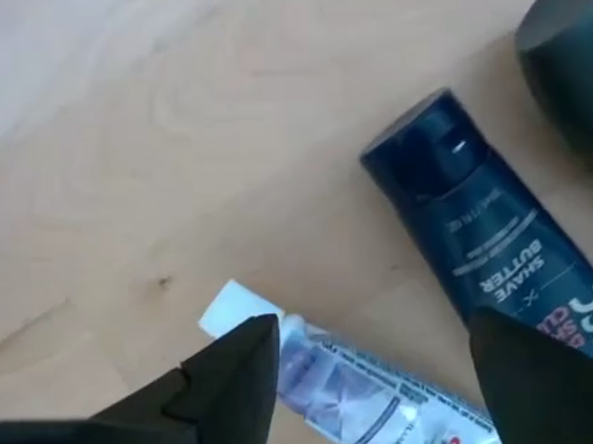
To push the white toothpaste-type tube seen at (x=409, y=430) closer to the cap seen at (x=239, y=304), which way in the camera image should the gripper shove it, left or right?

left

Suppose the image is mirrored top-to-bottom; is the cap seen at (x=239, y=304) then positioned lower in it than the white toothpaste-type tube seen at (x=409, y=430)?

yes

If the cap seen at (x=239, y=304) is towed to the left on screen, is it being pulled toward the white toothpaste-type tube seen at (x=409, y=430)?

no

